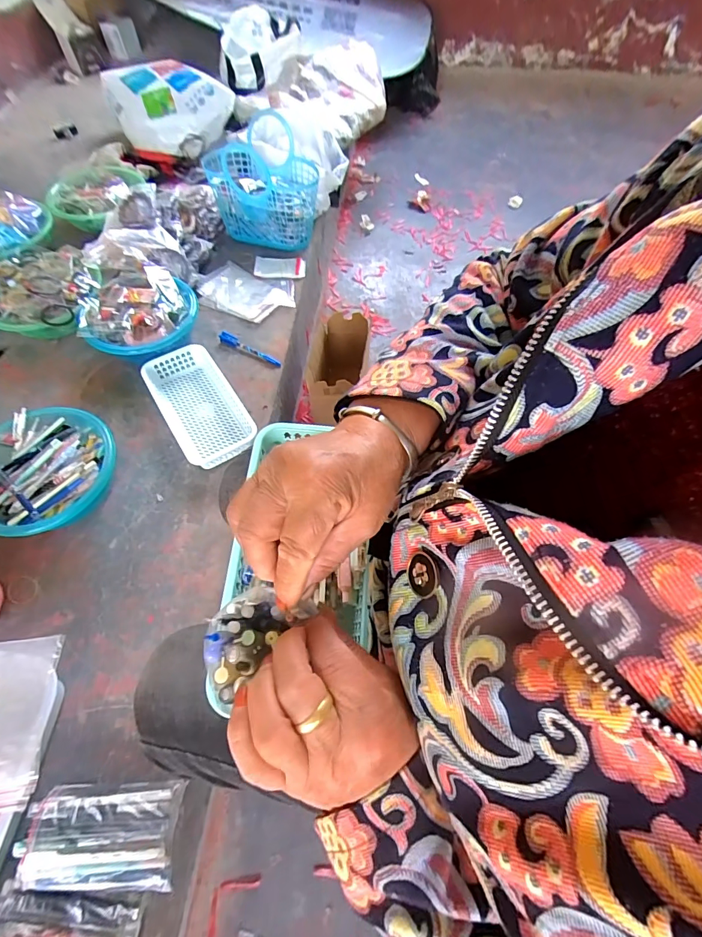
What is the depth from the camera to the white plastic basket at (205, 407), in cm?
77.7
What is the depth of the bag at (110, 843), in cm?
46.8
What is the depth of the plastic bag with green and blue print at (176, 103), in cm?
129.4
